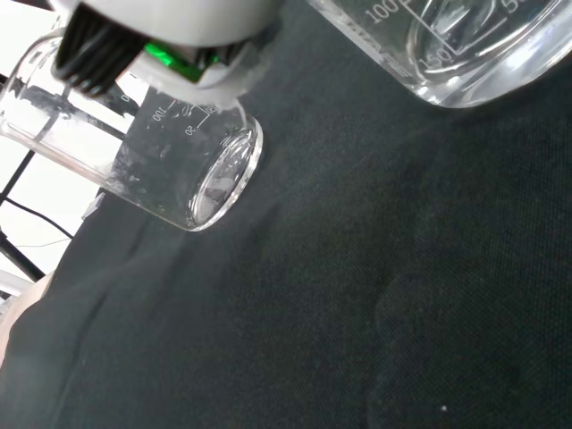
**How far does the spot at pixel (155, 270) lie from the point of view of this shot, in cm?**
27.0 centimeters

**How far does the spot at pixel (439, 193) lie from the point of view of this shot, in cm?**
13.0 centimeters

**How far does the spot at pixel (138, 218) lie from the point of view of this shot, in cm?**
35.5 centimeters

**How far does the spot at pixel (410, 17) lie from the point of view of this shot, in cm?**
12.2 centimeters

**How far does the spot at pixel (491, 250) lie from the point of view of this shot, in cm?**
10.9 centimeters

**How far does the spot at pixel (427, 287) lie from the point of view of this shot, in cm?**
11.7 centimeters

